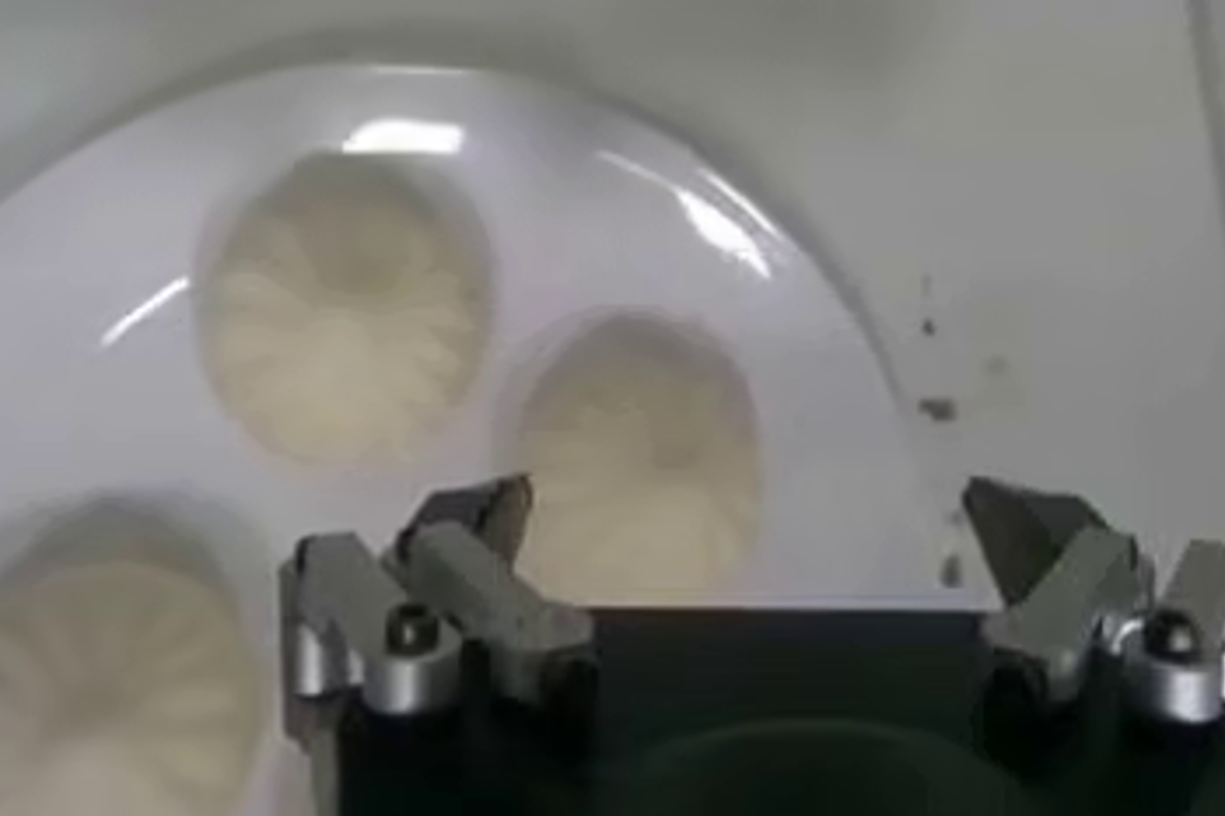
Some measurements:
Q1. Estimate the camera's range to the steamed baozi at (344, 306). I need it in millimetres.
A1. 340mm

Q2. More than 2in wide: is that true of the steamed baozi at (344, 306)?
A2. yes

